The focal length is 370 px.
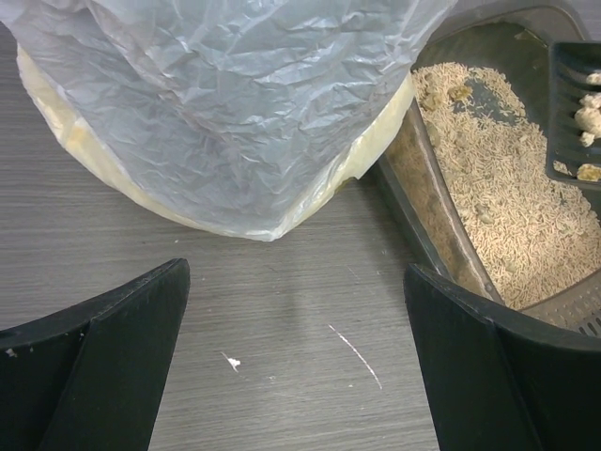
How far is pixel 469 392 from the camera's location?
93 mm

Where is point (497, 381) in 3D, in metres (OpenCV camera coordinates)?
(0.043, 0.034, 0.080)

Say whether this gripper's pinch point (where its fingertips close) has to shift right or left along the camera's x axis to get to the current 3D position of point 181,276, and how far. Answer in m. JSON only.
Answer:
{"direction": "left", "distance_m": 0.043}

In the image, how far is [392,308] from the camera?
371 millimetres

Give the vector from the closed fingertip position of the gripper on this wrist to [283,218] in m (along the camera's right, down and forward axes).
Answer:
(-0.009, -0.023, 0.108)

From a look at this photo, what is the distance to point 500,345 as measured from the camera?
0.257ft

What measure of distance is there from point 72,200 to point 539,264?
485 millimetres

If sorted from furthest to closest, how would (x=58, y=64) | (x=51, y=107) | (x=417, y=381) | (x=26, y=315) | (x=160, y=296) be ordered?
(x=417, y=381) > (x=26, y=315) > (x=51, y=107) > (x=58, y=64) > (x=160, y=296)

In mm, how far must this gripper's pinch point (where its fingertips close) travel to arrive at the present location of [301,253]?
220

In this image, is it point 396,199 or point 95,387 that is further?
point 396,199

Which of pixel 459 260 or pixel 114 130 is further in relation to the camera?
pixel 459 260

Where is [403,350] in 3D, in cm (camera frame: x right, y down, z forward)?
(10.3, 12.2, 36.3)

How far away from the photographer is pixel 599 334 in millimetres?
318

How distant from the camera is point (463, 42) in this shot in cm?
41.0

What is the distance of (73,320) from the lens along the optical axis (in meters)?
0.08

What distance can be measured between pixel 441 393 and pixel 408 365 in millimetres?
273

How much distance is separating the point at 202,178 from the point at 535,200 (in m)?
0.38

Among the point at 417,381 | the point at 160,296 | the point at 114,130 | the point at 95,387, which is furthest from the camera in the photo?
the point at 417,381

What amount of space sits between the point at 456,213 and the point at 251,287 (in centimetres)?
19.7

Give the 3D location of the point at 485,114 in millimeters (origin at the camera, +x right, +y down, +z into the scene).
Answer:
(223, -137, 439)

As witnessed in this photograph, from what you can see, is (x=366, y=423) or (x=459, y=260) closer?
(x=459, y=260)

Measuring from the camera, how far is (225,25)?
0.363 feet

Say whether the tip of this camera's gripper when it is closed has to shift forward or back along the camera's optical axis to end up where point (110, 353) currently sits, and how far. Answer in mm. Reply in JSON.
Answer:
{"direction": "back", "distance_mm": 62}

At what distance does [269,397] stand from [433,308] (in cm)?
26.2

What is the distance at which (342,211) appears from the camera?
0.39 meters

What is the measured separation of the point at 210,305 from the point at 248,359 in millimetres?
61

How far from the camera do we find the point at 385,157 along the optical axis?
13.35 inches
